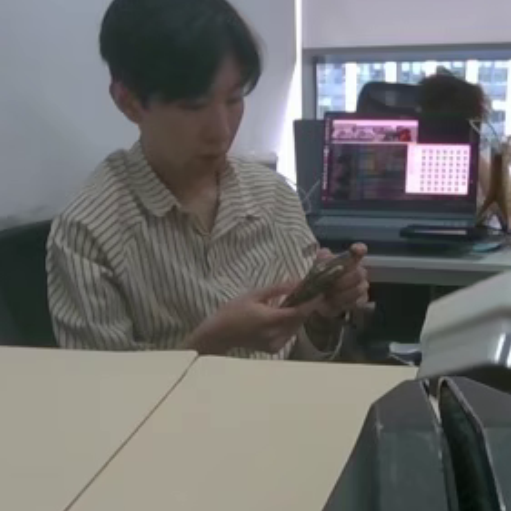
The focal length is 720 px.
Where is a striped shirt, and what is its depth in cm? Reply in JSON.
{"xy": [135, 271], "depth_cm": 99.4}
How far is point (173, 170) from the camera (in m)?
0.989
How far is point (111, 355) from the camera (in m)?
0.829
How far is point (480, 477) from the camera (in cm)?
7.0
